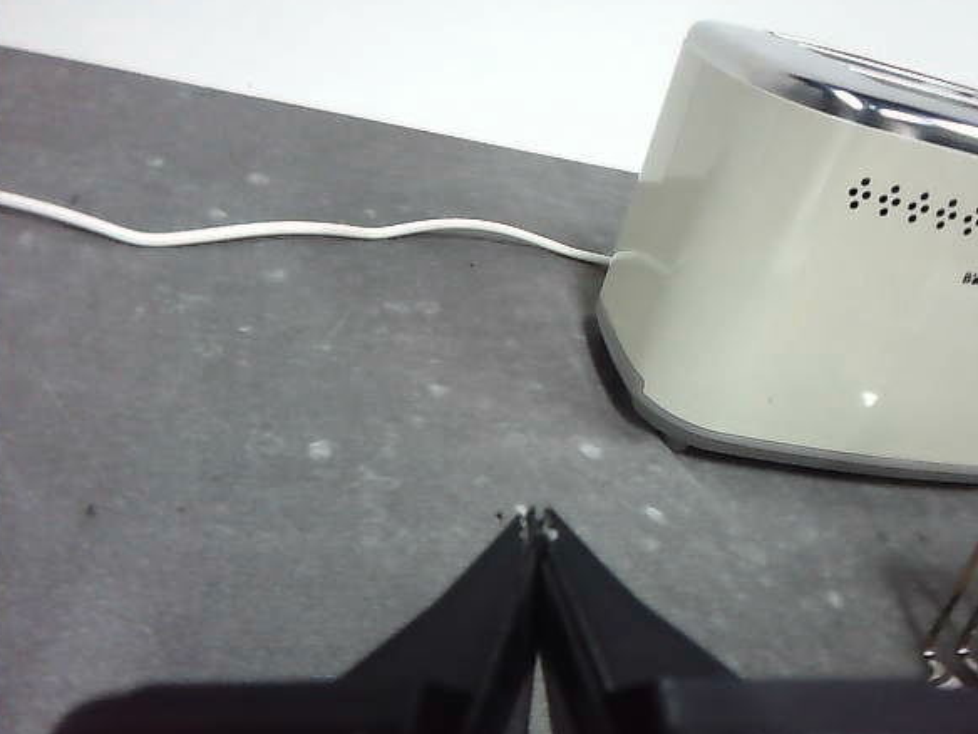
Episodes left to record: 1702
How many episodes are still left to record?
1702 episodes
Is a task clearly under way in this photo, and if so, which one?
No clear task under way
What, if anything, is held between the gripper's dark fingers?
Nothing
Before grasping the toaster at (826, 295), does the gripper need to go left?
No
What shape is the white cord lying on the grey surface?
It is long and thin with gentle waves.
